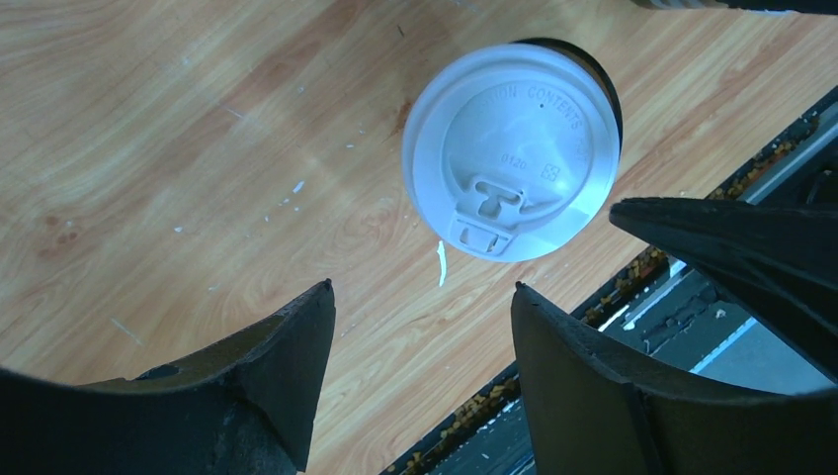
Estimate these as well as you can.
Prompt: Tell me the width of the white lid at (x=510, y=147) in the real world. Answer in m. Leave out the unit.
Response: 0.084

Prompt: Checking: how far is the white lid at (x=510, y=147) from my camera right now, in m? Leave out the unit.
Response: 0.168

